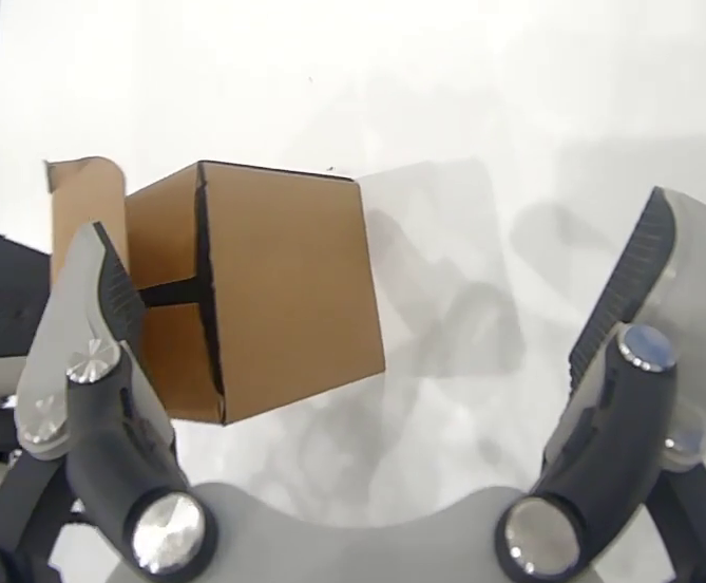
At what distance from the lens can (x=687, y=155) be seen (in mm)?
144

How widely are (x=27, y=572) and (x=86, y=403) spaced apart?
0.077 feet

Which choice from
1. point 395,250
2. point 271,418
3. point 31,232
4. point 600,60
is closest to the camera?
point 600,60

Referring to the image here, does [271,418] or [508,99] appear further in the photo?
[271,418]

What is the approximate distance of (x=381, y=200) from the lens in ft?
0.694

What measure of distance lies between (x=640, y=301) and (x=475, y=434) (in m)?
0.118

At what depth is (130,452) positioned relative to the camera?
0.075m

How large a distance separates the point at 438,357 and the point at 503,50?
4.58 inches

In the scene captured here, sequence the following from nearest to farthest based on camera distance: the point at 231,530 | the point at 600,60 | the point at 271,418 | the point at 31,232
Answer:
the point at 231,530
the point at 600,60
the point at 271,418
the point at 31,232

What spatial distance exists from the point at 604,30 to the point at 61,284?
17.0cm

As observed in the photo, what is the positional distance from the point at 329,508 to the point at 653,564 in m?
0.125

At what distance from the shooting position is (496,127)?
0.179 metres

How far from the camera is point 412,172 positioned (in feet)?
0.661

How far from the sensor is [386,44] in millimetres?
205

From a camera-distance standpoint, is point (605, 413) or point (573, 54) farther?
point (573, 54)

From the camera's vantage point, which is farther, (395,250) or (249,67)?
(249,67)

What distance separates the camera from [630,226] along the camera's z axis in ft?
0.509

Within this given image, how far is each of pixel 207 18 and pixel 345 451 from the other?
0.254 m

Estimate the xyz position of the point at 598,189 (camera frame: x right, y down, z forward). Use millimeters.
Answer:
(79, -32, 159)

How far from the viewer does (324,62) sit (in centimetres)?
22.8

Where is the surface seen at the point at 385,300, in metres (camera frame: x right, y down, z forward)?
(0.015, 0.003, 0.213)

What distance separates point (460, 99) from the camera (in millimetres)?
186

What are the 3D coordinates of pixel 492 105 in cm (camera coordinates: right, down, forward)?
(5.3, -6.8, 17.8)
